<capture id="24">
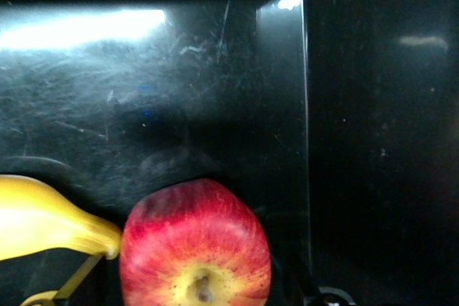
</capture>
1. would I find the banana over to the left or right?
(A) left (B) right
A
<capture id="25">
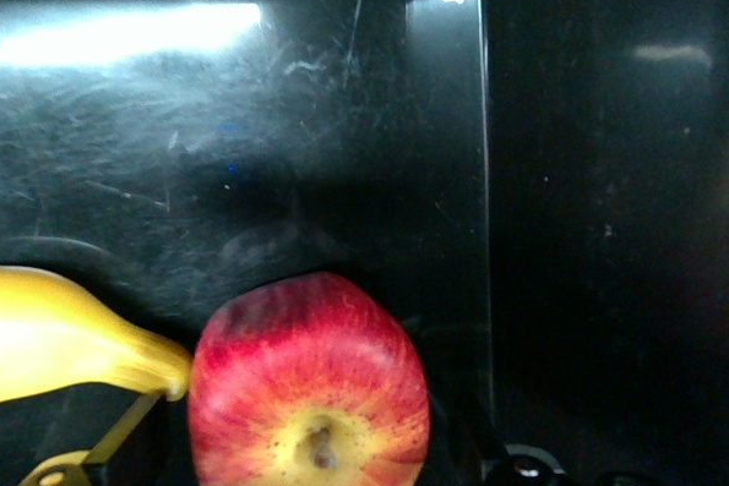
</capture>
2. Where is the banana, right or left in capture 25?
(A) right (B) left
B
